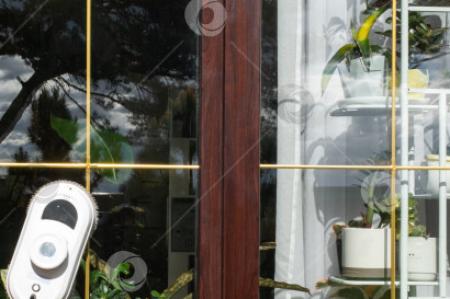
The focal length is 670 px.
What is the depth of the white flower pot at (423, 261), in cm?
213.3
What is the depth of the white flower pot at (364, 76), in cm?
215.4
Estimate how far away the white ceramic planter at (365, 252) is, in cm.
213.1
